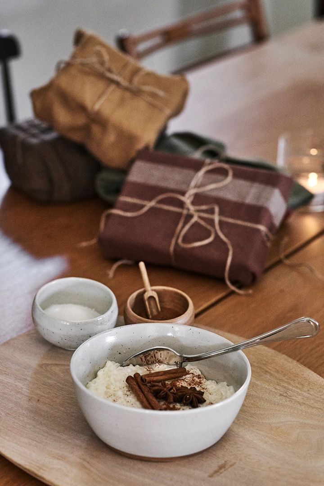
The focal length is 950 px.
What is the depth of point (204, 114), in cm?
147.8
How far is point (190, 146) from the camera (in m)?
1.25
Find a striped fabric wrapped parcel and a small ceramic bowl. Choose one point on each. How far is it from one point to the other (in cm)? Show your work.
Striped fabric wrapped parcel: at (196, 216), depth ≈ 106.7 cm
Small ceramic bowl: at (159, 422), depth ≈ 77.1 cm
Gap across the image ≈ 18.1 cm
Depth gap = 106.7 − 77.1 = 29.6 cm
Distance = √(gap across the image² + depth gap²) = √(18.1² + 29.6²) = 34.7 cm
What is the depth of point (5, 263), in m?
1.09
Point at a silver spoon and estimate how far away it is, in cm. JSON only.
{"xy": [261, 339], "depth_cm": 84.8}
